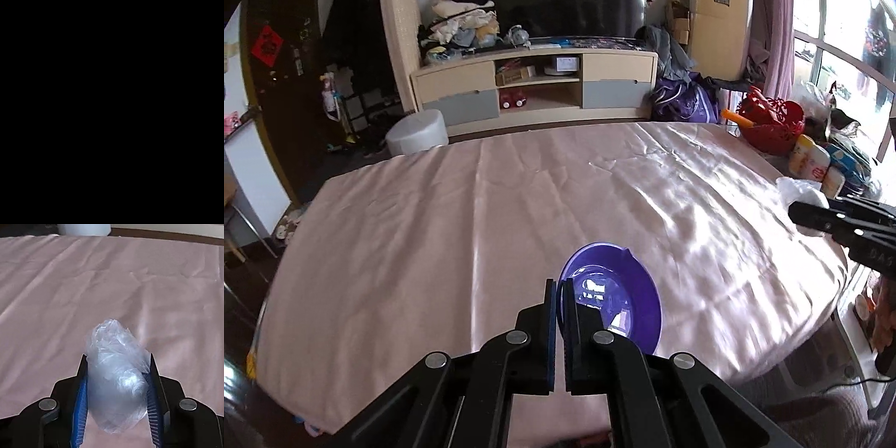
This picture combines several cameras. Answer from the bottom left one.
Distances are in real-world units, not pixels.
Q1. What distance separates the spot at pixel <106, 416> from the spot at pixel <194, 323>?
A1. approx. 9.5 inches

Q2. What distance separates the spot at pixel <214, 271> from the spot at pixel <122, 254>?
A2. approx. 7.9 inches

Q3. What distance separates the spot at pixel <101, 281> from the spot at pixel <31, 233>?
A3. approx. 65.2 inches

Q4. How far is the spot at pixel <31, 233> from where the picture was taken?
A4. approx. 67.9 inches

